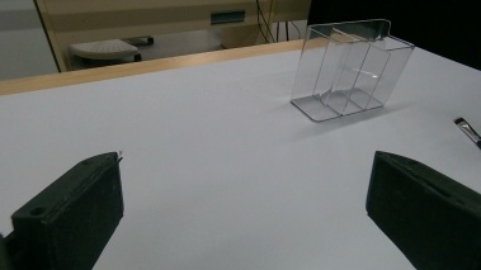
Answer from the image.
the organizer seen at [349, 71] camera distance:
30.4 centimetres
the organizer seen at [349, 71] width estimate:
13.3 centimetres
